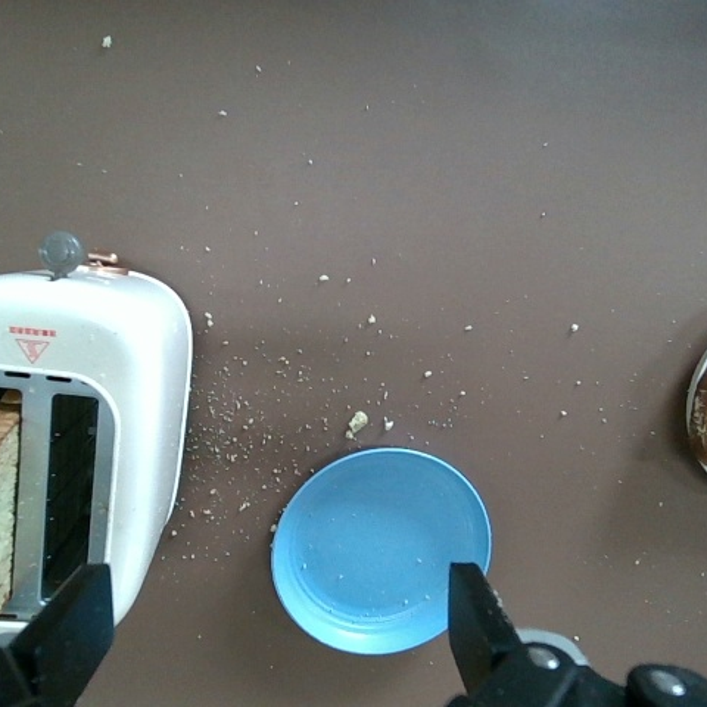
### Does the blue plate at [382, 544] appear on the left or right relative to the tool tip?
right

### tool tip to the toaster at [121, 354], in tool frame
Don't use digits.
ten centimetres left; five centimetres up; fifteen centimetres forward

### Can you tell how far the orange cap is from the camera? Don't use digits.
not in this picture

